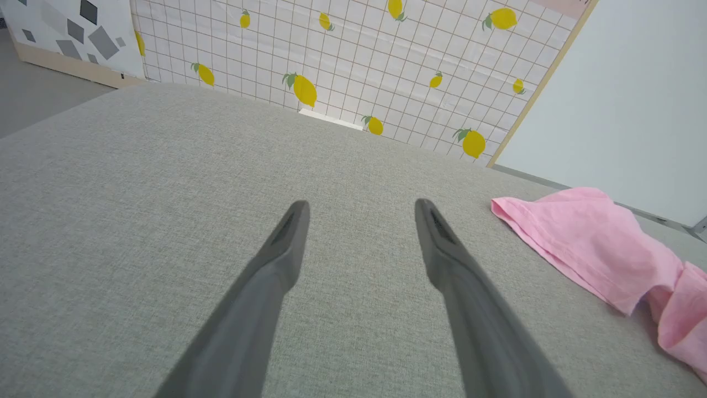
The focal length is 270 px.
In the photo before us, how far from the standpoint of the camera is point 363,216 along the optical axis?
9.75 inches

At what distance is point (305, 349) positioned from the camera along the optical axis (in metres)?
0.16

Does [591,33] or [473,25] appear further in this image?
[591,33]

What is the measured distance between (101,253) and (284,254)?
0.549ft

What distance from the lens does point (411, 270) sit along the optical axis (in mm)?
214

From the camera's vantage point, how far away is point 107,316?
14.3 cm

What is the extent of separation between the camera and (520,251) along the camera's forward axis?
0.868 feet

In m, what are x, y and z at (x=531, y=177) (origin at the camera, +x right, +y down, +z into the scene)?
(0.767, -0.044, 1.130)

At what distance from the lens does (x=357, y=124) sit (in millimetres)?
907

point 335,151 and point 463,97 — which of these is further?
point 463,97

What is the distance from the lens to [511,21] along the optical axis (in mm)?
684

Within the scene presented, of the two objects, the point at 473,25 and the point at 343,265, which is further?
the point at 473,25

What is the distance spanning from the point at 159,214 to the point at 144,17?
3.075 feet

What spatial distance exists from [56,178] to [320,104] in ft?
2.46

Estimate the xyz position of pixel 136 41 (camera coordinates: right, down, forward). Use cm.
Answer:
(-69.1, -47.3, 83.9)

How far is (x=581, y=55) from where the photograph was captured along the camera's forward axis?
0.85m

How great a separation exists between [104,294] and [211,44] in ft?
2.90
